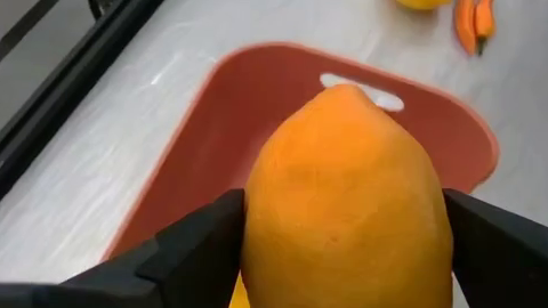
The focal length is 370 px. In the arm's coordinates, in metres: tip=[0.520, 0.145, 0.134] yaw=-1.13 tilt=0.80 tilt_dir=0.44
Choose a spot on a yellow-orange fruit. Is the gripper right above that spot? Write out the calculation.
Yellow-orange fruit: at (344, 225)
Where the gripper would land: (342, 212)
Offset right in the image ≈ -0.002 m
Offset up in the image ≈ -0.011 m
Image right, in the arm's axes = (cos(yaw), sin(yaw)) = (cos(-1.13), sin(-1.13)) = (0.427, -0.904)
Image up, in the arm's axes = (-sin(yaw), cos(yaw)) = (0.904, 0.427)
Move = offset right × image right + offset up × image up = -0.002 × (0.427, -0.904) + (-0.011) × (0.904, 0.427) = (-0.011, -0.003) m
New position = tip + move = (0.520, 0.145) + (-0.011, -0.003) = (0.509, 0.142) m
Length of the move = √((-0.011)² + (-0.003)²) = 0.011 m
Lined up (within 0.02 m)? 0.011 < 0.02, so yes
